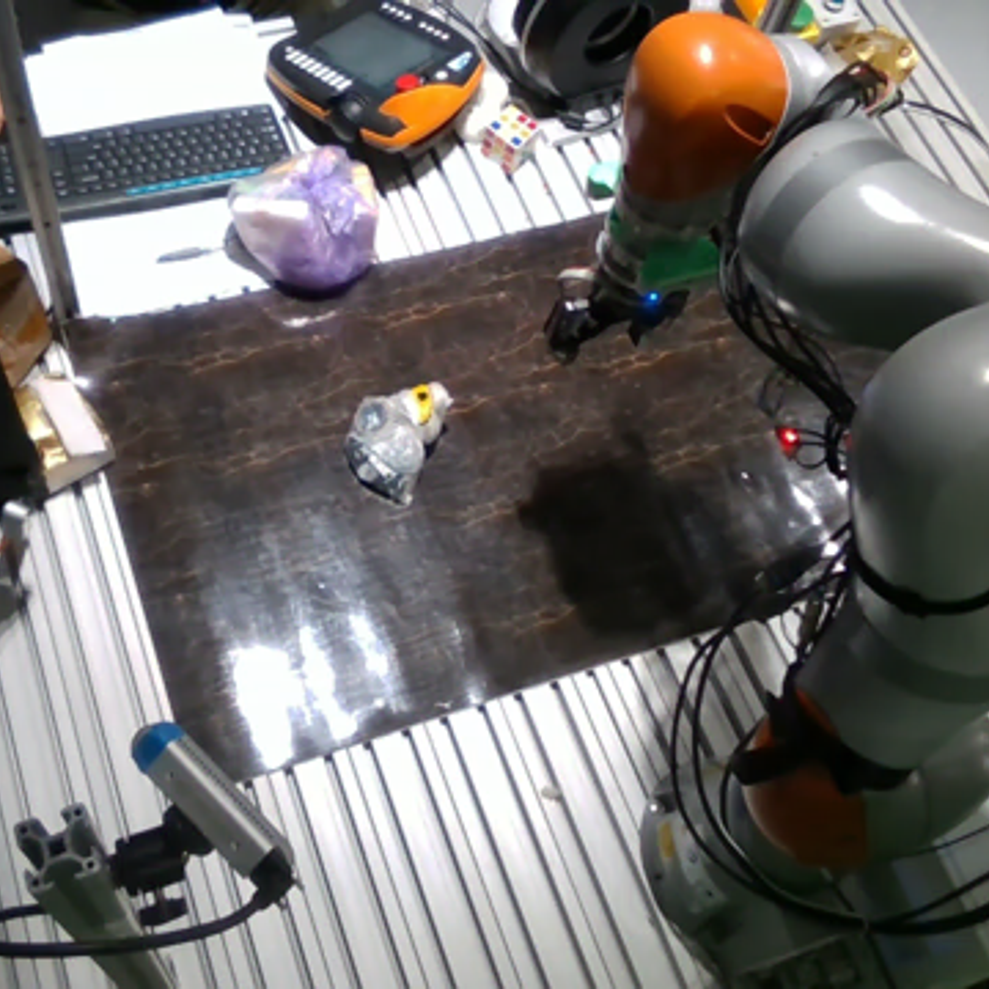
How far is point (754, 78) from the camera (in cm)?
95.2
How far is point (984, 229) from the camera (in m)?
0.802
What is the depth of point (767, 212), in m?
0.873
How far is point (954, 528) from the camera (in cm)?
72.9
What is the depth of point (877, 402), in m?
0.738
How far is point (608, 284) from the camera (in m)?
1.201
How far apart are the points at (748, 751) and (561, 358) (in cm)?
48.7
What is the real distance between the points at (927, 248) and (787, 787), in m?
0.410
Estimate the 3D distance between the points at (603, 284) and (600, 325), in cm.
5.8
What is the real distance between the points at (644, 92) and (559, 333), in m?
0.313
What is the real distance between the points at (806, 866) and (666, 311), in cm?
58.8
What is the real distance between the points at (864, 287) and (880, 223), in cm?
4.2
